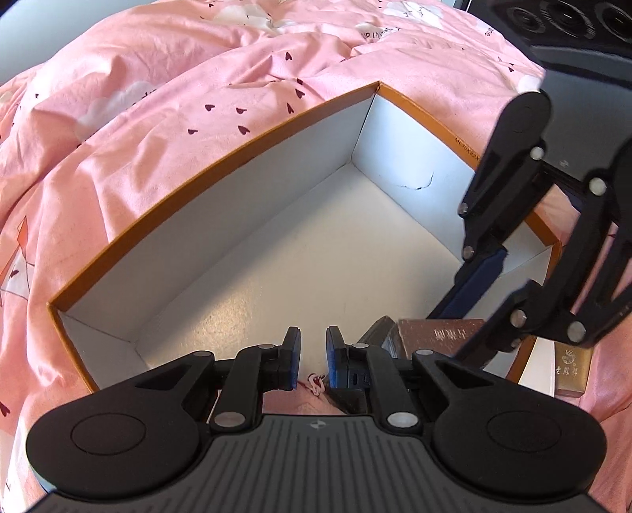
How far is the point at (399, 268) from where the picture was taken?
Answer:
It's 26.0 cm away.
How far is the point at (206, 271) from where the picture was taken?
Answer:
It's 23.0 cm away.
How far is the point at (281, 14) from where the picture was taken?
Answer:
It's 45.3 cm away.
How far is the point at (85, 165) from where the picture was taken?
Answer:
It's 24.2 cm away.
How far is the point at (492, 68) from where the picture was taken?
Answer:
It's 32.3 cm away.
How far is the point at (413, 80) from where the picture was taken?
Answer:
It's 26.6 cm away.
